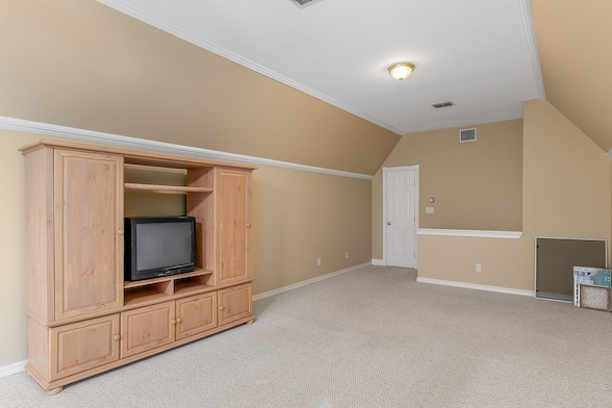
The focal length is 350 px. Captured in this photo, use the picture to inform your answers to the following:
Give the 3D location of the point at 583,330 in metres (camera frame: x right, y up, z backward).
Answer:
(2.98, -1.36, -3.67)

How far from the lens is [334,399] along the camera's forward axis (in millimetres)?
2419

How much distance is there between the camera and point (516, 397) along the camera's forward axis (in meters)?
2.42

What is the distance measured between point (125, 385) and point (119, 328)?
1.56ft

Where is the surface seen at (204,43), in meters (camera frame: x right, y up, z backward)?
(-0.91, 1.45, -3.13)

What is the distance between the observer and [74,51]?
104 inches

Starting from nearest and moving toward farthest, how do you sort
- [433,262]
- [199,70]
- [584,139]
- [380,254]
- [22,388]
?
[22,388] < [199,70] < [584,139] < [433,262] < [380,254]

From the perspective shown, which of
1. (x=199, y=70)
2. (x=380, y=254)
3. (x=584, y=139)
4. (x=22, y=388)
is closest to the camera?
(x=22, y=388)

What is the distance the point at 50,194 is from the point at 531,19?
402cm

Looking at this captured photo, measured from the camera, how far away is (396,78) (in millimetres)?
3997

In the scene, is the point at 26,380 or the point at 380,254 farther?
the point at 380,254

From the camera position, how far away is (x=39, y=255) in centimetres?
264

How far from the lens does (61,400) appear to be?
2.43m

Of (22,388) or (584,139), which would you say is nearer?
(22,388)

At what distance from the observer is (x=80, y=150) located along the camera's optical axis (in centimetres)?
270

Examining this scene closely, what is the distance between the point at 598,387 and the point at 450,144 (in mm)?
4915

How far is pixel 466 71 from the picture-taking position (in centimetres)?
392

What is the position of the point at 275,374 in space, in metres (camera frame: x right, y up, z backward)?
(-0.25, -1.38, -2.79)

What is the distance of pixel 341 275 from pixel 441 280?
1.80 metres

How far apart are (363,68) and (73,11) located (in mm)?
2655

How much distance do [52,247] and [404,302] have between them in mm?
4086

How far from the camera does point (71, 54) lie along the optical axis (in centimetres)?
265

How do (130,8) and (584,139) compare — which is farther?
(584,139)
